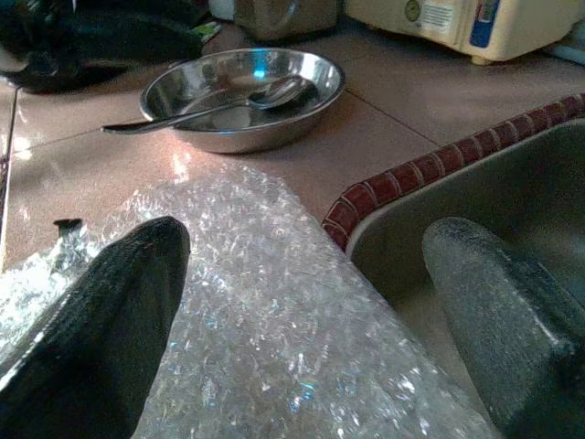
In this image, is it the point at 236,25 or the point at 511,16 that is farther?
the point at 236,25

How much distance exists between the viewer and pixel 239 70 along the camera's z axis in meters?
0.35

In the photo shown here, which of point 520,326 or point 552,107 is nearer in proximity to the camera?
point 520,326

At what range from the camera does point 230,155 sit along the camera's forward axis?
274mm

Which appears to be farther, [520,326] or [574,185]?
[574,185]

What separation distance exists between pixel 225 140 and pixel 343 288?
150 millimetres

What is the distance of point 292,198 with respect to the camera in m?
0.19

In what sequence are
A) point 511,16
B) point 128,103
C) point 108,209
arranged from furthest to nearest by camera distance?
point 128,103, point 511,16, point 108,209

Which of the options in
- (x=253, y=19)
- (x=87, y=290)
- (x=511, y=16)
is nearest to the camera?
(x=87, y=290)

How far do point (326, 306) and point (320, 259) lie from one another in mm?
24

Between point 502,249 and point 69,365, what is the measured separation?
0.08m

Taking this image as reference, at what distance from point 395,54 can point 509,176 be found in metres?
0.18

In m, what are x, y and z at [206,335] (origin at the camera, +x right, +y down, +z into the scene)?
(-0.032, 0.046, 0.137)

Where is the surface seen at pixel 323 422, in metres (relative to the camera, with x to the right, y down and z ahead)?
(0.009, 0.063, 0.109)

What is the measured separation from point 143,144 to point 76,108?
127 mm

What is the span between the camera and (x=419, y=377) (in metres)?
0.12

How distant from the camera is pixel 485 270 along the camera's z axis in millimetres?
72

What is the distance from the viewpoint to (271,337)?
0.13m

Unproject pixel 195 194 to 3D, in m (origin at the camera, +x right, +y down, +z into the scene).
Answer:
(-0.051, -0.010, 0.190)

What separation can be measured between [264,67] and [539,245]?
0.32 meters

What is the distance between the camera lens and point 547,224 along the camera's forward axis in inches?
13.79

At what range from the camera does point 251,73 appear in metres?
0.35

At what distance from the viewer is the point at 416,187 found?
24.6 centimetres
